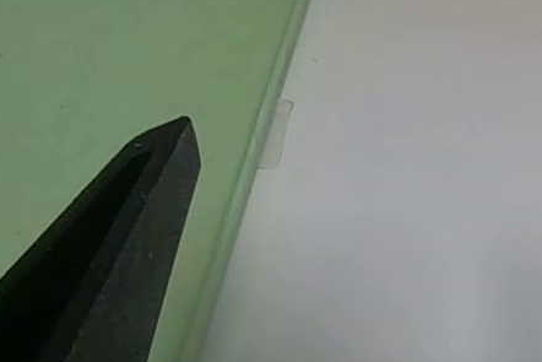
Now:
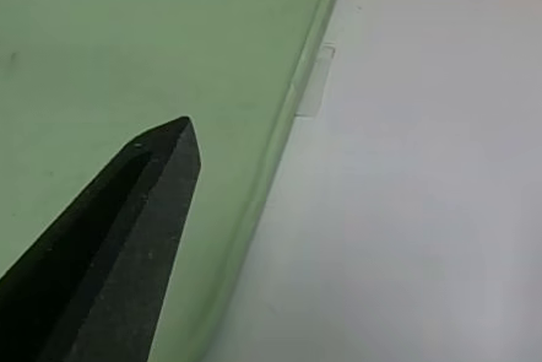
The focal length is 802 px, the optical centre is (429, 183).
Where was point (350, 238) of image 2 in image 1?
[313, 286]
